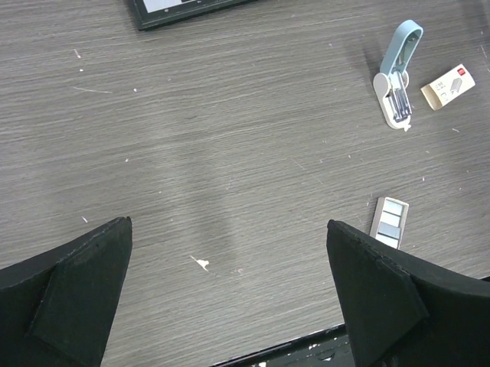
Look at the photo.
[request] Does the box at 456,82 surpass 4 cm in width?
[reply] No
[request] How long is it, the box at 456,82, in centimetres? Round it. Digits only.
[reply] 6
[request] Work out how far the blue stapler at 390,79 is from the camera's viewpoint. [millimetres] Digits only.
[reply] 358
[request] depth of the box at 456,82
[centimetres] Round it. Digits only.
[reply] 38
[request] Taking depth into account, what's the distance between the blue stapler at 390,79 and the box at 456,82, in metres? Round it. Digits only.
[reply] 0.09
